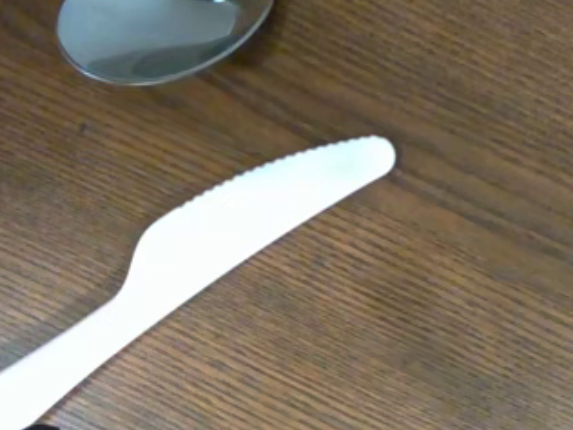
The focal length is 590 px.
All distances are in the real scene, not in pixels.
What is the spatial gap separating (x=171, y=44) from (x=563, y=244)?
0.381 ft

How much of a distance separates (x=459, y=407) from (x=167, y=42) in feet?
0.400

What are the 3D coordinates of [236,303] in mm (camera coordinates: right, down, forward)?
(-13, 24, 163)

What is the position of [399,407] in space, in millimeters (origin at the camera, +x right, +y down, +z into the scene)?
(31, 52, 154)

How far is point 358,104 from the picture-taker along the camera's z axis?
0.165m

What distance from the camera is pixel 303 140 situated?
16.6 centimetres

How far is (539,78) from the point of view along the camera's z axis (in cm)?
16.0

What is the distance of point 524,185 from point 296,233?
0.211 feet

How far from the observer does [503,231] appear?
0.156m

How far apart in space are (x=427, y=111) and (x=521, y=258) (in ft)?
0.158

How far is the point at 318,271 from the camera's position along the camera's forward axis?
16.1 cm

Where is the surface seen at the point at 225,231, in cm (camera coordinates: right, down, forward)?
(-1.6, 0.5, 16.3)

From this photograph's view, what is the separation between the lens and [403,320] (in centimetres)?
15.7

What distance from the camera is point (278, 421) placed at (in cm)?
15.8

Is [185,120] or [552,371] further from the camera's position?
[185,120]

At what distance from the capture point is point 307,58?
0.169 meters

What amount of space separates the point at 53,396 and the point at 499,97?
0.148 m

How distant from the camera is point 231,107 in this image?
170 mm
